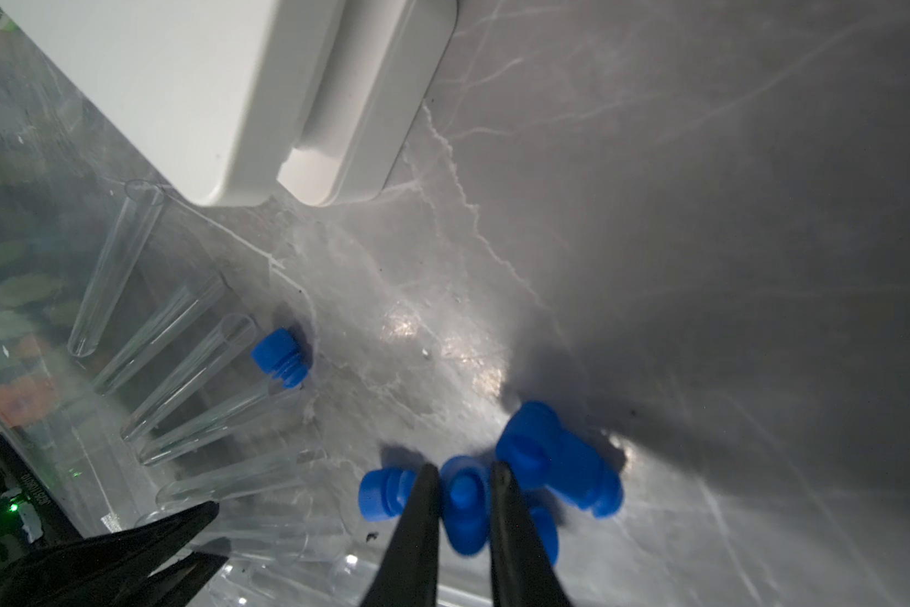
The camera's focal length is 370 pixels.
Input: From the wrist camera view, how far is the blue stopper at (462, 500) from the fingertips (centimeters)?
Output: 1.3 cm
